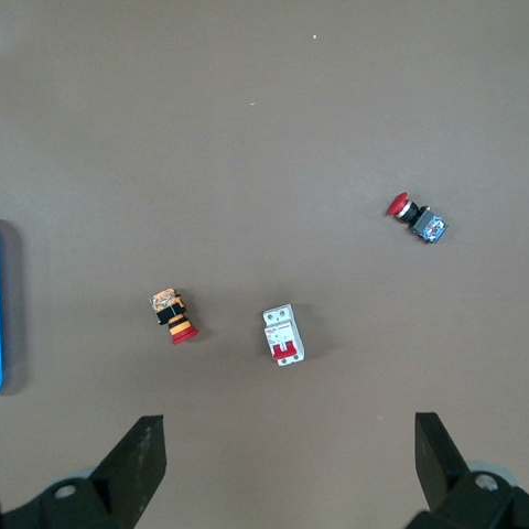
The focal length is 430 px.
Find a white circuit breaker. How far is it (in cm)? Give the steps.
Location: (282, 331)
Endpoints: (274, 307), (291, 362)
Apparent size = sqrt((291 - 274)^2 + (362 - 307)^2) = 58 px
Physical size: about 7.7 cm
Depth = focal length * physical size / apparent size = 430 * 7.7 / 58 = 57.1 cm
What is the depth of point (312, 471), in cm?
64.2
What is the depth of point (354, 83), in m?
0.60
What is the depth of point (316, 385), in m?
0.63
